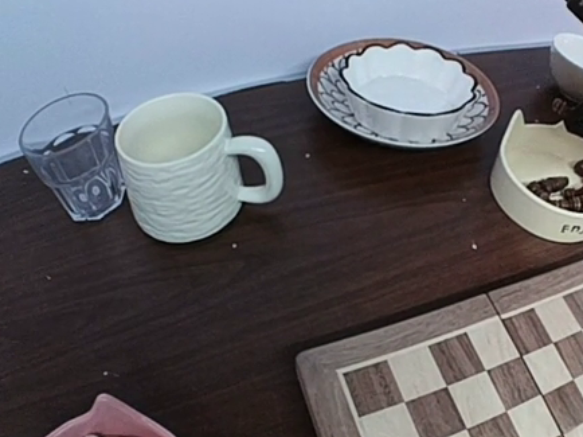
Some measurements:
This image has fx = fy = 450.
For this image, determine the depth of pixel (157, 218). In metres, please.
It's 0.350 m away.
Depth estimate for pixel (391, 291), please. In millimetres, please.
336 mm from the camera.
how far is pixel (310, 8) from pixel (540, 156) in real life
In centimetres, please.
Straight line: 30.9 cm.
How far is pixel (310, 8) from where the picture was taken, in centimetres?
Maybe 49.6 cm.
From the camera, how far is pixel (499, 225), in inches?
Roughly 14.7 in.
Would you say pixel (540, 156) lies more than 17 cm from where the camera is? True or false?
true
